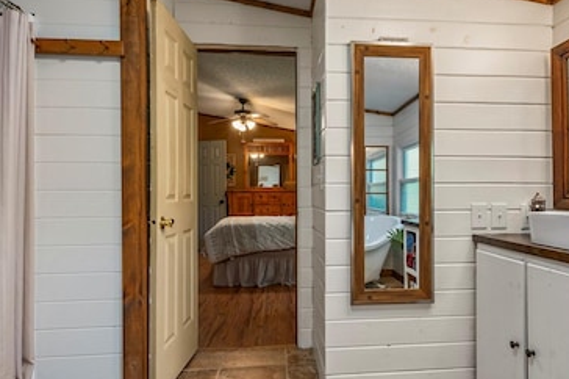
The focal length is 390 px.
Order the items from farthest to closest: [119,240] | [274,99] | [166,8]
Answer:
[274,99] → [166,8] → [119,240]

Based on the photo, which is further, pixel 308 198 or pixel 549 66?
pixel 308 198

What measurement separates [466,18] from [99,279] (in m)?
2.28

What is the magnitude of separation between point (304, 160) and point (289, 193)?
13.7 ft

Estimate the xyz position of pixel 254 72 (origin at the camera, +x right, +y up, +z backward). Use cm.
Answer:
(-29, 119, -400)

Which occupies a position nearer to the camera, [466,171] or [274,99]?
[466,171]

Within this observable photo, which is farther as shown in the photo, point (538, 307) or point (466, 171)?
point (466, 171)

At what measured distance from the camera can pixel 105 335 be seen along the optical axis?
1941 mm

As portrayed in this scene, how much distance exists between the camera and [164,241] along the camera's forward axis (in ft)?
6.97

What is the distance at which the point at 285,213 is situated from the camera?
6935mm

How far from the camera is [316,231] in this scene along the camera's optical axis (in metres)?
2.36

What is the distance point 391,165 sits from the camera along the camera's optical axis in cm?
198

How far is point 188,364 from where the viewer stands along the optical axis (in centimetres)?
250

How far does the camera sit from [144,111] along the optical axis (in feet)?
6.49

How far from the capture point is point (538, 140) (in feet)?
6.53

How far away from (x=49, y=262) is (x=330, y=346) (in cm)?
142

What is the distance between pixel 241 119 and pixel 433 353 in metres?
4.71

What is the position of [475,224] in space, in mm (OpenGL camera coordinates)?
(1028, -188, -1987)

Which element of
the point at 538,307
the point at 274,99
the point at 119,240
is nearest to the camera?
the point at 538,307

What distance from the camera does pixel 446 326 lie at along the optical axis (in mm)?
1997

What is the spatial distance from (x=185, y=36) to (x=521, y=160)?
2072 mm

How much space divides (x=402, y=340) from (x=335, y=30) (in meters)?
1.64

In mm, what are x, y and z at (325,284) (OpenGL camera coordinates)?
(224, -486, -1987)
